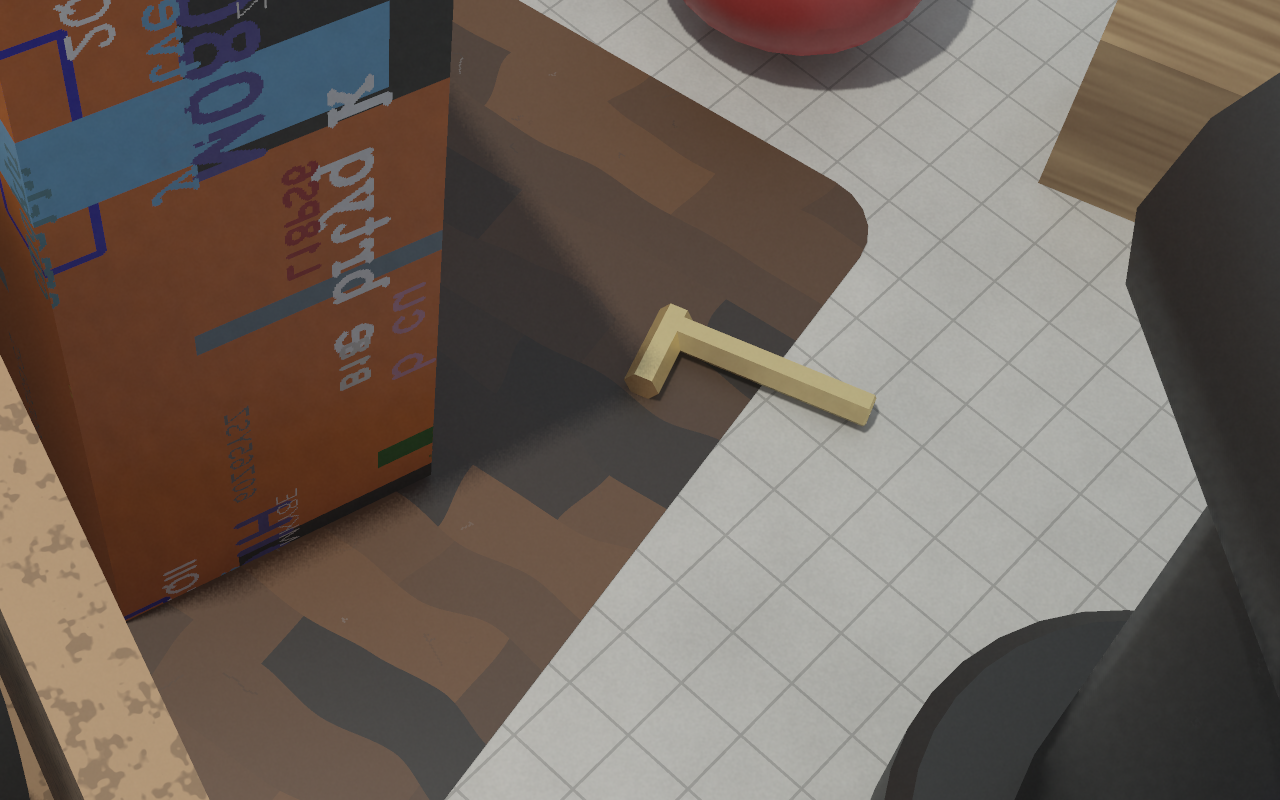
The hex key at (741, 362) sits 421 mm from the camera.
The spot at (4, 267) sits 320 mm from the camera.
The block at (1158, 93) sits 428 mm from the camera.
The spot at (354, 41) sits 287 mm from the camera.
The spot at (867, 539) sits 409 mm from the camera.
The spot at (968, 717) sits 352 mm from the camera.
The estimated distance from the hex key at (741, 362) to the block at (1158, 93) is 103 mm.
